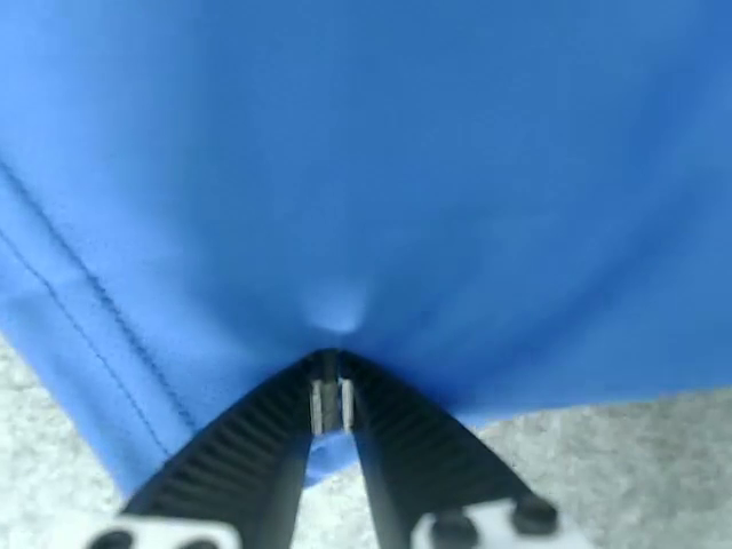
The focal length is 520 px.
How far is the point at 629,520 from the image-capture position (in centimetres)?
15.9

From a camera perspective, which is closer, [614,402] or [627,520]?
[614,402]

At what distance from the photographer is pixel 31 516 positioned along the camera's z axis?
13.7cm

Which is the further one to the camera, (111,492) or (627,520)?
(627,520)

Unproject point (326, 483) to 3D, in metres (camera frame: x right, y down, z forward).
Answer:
(-0.010, 0.054, 0.135)

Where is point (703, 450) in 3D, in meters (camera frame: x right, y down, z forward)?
(0.096, 0.049, 0.146)

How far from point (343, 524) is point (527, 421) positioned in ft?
0.201

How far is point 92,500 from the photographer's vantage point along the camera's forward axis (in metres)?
0.136

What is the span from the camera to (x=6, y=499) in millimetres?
133

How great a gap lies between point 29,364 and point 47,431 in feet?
0.064

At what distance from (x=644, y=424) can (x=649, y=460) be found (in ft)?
0.050

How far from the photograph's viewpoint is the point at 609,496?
0.501 feet

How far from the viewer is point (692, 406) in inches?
5.36

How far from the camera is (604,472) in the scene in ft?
0.482

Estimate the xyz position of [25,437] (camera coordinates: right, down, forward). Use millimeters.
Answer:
(-81, 39, 123)

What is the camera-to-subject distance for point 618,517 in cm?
15.8

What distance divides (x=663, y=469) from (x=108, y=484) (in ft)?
0.497

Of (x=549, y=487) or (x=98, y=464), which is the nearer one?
(x=98, y=464)

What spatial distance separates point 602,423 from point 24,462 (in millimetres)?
147

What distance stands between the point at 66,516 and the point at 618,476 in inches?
6.00

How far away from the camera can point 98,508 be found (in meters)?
0.137
